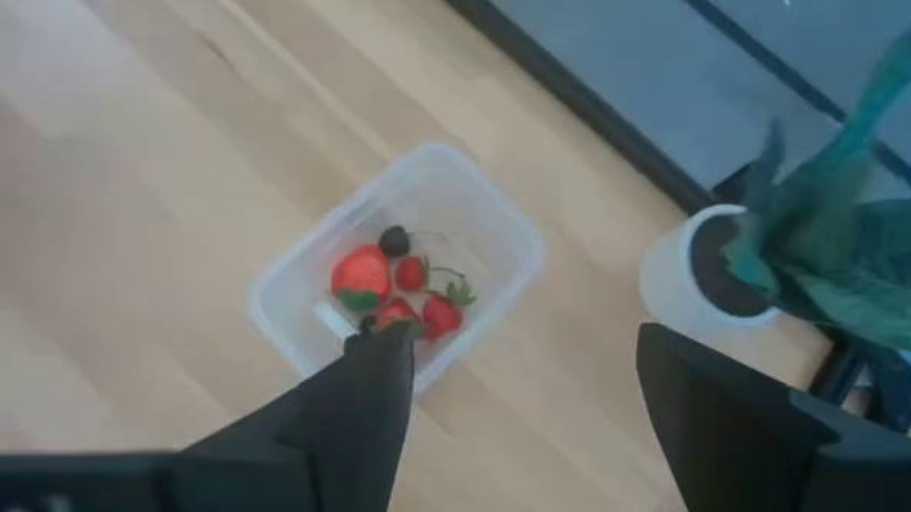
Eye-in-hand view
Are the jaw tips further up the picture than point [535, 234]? no
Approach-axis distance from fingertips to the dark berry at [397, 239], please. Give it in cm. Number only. 28.1
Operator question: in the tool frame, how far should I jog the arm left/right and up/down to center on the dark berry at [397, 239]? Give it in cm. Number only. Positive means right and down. -8.6, 6.6
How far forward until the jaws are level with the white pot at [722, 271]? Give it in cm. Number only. 25.8
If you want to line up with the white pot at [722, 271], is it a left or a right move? right
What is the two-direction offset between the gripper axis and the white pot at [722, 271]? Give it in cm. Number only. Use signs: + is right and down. 16.7, 8.4
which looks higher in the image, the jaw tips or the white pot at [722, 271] the white pot at [722, 271]
